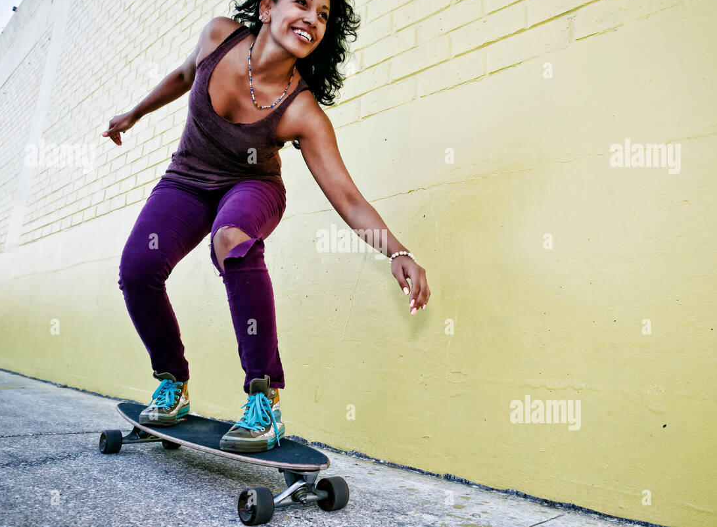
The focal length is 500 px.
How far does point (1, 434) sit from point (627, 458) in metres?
2.48

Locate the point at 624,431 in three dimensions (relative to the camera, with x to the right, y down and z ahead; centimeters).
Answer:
(82, 52, 155)

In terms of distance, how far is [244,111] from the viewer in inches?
74.8

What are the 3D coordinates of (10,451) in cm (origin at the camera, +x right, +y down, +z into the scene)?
(-131, 71, 186)

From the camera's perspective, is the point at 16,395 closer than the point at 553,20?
No

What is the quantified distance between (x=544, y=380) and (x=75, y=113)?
21.4 ft

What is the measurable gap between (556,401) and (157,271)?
4.95ft

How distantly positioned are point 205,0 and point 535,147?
3430 mm

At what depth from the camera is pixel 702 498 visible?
1.38 meters

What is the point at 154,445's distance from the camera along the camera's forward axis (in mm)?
2242

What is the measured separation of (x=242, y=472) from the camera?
186 cm

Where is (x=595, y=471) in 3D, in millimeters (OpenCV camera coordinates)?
(748, 657, 1581)

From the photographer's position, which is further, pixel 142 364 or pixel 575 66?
pixel 142 364

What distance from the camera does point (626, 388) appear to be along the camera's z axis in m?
1.57

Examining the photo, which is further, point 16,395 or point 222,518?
point 16,395

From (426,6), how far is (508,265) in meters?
1.38

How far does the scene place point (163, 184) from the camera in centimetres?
207

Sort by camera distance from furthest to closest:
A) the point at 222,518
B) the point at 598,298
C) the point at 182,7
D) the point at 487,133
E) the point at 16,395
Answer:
the point at 182,7 > the point at 16,395 > the point at 487,133 > the point at 598,298 > the point at 222,518

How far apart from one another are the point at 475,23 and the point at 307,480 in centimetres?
196

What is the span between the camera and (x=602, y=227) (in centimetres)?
171

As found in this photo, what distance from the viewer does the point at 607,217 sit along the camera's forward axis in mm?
1701

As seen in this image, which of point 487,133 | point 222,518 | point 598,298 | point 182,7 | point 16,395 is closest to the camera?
point 222,518

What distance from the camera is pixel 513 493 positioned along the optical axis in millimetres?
1728
